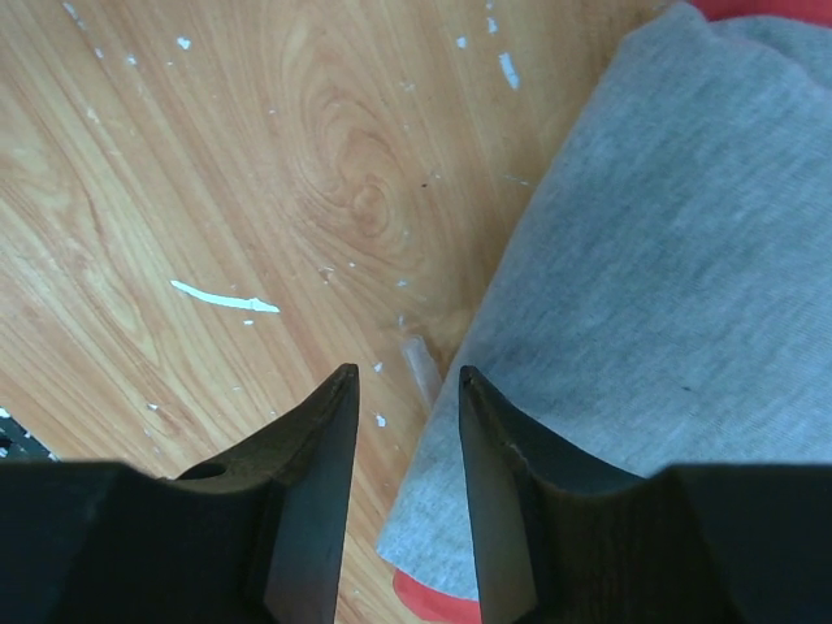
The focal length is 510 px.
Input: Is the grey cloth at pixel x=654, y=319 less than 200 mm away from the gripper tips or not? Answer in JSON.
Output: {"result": true}
